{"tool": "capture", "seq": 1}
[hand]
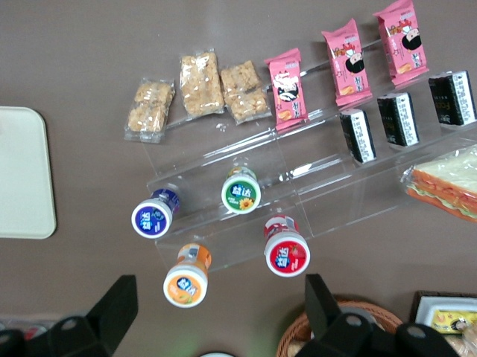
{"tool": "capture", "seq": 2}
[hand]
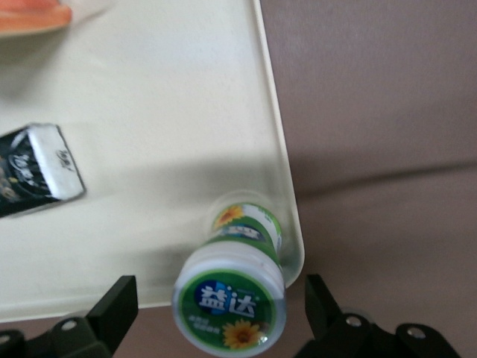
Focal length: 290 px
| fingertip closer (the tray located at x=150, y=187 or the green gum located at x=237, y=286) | The green gum |
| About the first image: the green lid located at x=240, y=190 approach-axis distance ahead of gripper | 249 millimeters |
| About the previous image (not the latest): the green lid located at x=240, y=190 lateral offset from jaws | 7 millimeters right |
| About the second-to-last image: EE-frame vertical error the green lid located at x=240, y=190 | 5 millimeters up |
